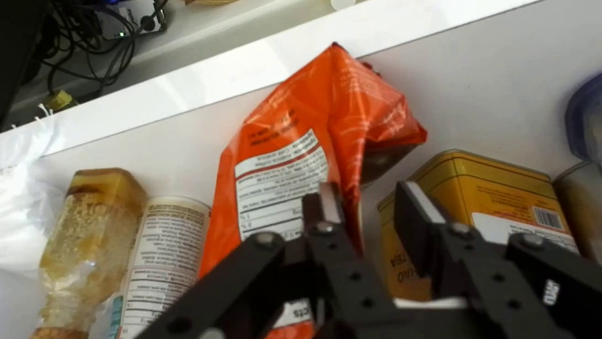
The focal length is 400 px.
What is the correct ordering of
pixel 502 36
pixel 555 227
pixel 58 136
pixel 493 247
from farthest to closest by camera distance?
pixel 58 136
pixel 555 227
pixel 502 36
pixel 493 247

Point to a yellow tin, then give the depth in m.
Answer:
[512, 194], 0.244 m

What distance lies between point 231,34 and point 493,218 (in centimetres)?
52.2

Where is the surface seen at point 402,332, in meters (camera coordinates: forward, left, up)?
(0.078, -0.019, -0.031)

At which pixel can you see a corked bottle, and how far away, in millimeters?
[85, 227], 250 millimeters

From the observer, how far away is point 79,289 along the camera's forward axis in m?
0.236

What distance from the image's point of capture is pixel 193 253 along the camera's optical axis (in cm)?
28.1

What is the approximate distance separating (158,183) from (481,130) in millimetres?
214

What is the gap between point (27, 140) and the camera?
0.277 meters

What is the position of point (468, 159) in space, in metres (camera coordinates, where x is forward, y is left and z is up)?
(0.247, -0.102, 0.006)

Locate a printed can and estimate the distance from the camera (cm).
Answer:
(164, 249), 27.2 cm

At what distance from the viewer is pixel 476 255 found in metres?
0.111

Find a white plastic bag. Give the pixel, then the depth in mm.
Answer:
(0, 216), 266 mm

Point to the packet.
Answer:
[280,127]

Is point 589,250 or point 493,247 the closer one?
point 493,247

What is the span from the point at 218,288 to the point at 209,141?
0.522 ft

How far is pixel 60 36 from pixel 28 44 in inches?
12.08

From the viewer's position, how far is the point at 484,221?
0.740 feet

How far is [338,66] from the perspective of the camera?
176 mm

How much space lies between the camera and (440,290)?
13.1 cm

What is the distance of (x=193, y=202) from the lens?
0.300m

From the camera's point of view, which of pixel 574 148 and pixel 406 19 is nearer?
pixel 406 19
